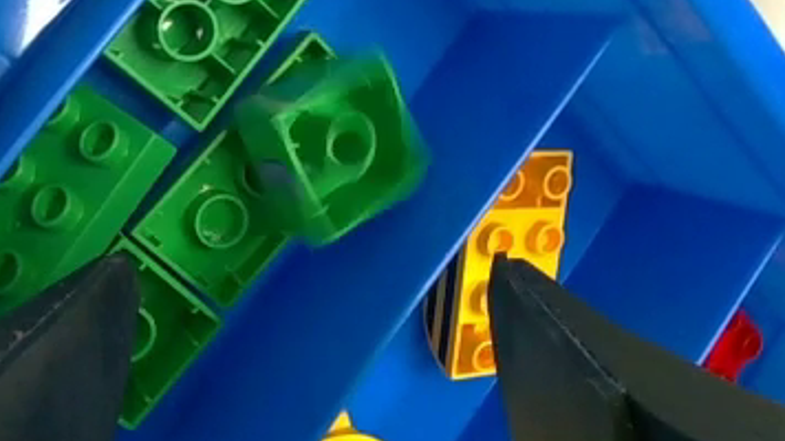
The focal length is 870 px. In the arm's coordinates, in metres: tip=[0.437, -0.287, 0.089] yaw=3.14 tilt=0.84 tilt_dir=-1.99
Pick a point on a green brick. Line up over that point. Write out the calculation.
Green brick: at (336, 144)
Going straight down, the gripper lands at: (213, 218)
Gap right in the picture ≈ 0.023 m
Gap up in the picture ≈ 0.018 m
Picture right, in the arm's axes = (cos(yaw), sin(yaw)) = (cos(3.14), sin(3.14)) = (-1.000, 0.002)
Picture up, in the arm's axes = (-sin(yaw), cos(yaw)) = (-0.002, -1.000)
Move = gap right × picture right + gap up × picture up = 0.023 × (-1.000, 0.002) + 0.018 × (-0.002, -1.000) = (-0.023, -0.018) m
Target = tip + move = (0.437, -0.287) + (-0.023, -0.018) = (0.414, -0.305) m
Length of the move = √((-0.023)² + (-0.018)²) = 0.029 m
Already lined up (within 0.02 m)? 0.029 ≥ 0.02, so no
